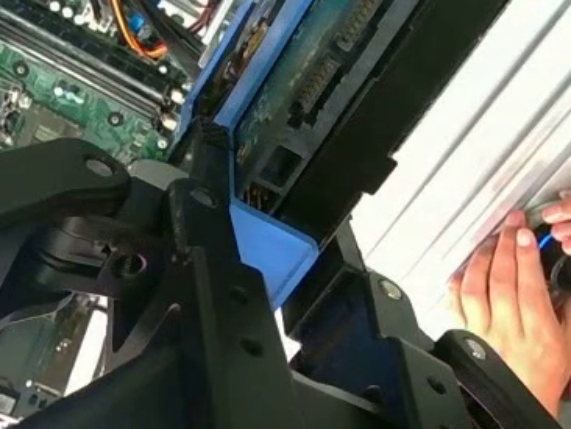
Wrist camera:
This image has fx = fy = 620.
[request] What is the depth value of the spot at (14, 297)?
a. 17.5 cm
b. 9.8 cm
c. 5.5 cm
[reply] b.
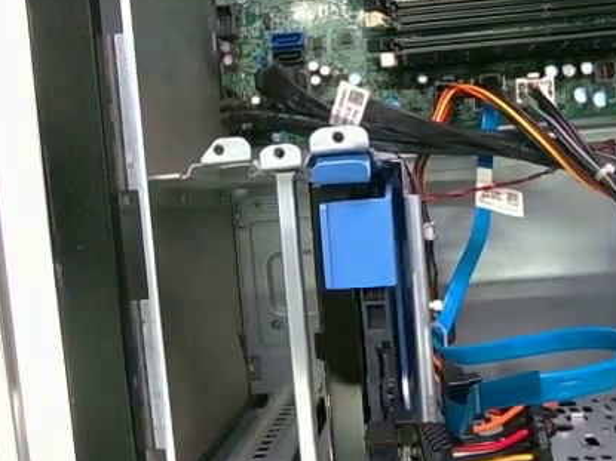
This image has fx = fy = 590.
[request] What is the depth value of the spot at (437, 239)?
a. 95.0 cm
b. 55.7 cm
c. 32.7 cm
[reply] c.
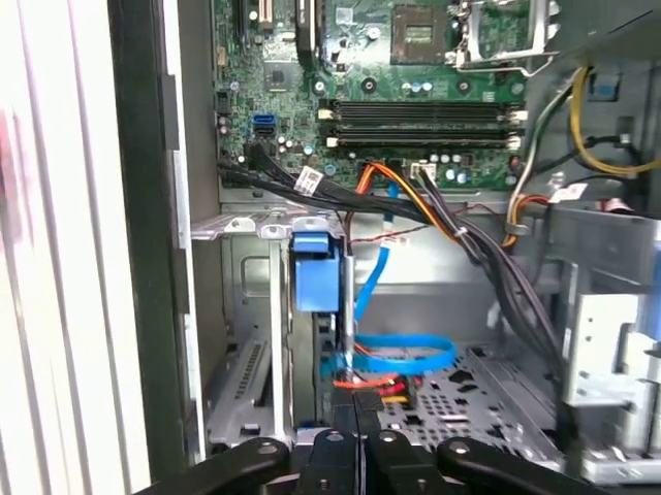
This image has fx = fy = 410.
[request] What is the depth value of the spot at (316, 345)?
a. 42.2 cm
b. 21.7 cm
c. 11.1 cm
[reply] b.
